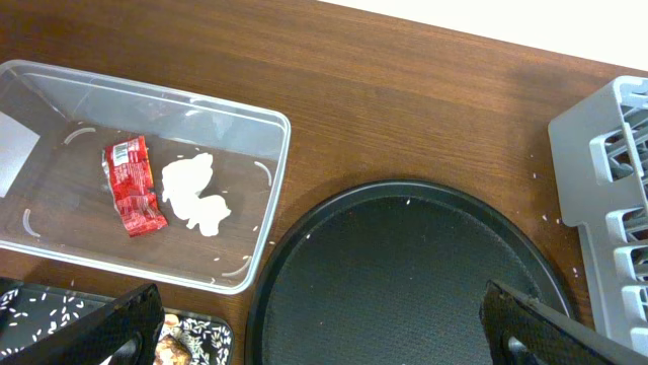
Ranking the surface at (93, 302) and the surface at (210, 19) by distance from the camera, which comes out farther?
surface at (210, 19)

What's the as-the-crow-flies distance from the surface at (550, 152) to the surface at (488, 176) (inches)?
4.3

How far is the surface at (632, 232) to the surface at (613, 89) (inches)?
6.7

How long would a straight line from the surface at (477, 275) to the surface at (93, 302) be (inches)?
17.1

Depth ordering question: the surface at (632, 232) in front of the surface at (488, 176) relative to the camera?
Yes.

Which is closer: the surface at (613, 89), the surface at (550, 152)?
surface at (613, 89)

